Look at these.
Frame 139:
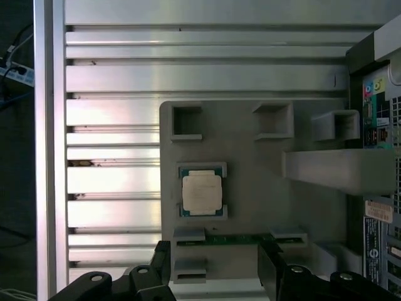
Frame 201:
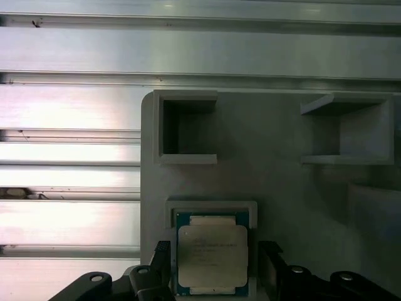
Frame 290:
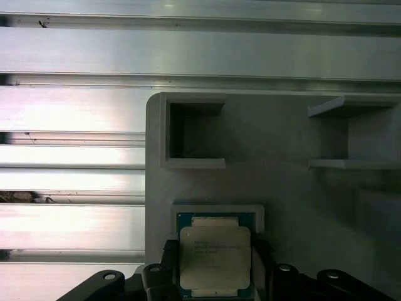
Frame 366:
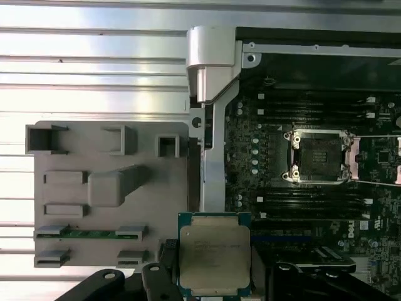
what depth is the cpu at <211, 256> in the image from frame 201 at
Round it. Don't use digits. Fifteen centimetres
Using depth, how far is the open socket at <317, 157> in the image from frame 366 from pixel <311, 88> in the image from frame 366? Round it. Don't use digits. Nine centimetres
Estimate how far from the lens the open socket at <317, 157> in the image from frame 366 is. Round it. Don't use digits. Thirty-four centimetres
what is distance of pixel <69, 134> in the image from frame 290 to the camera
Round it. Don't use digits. Seventeen centimetres
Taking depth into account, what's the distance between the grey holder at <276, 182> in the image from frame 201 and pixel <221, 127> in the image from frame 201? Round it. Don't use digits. Five centimetres
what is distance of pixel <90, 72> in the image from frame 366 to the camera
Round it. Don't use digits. Thirty-five centimetres
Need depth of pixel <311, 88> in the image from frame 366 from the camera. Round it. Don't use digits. Thirty-three centimetres
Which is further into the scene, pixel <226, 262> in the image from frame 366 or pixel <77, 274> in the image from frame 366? Pixel <77, 274> in the image from frame 366
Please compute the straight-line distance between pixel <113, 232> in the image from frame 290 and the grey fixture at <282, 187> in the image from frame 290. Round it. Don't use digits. Twelve centimetres
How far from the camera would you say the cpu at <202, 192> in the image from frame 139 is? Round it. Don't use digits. Twenty-seven centimetres
